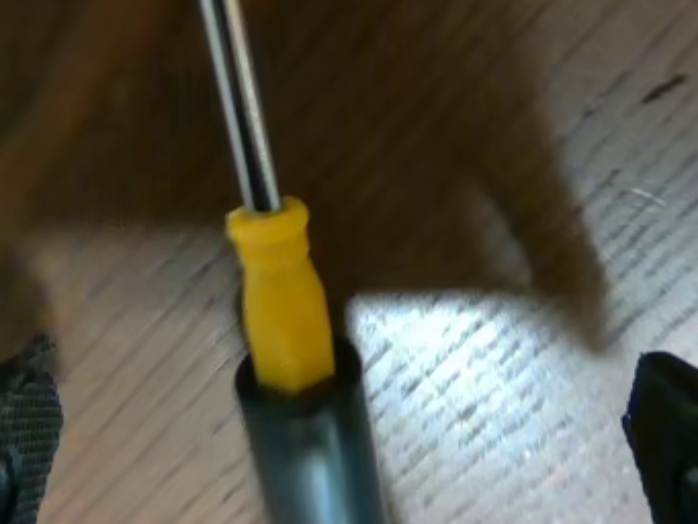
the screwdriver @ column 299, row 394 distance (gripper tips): 10mm.
